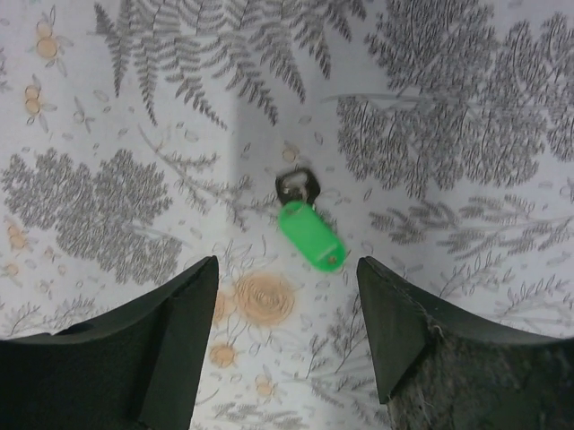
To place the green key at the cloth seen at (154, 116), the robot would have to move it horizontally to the left in the image.
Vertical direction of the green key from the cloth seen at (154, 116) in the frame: down
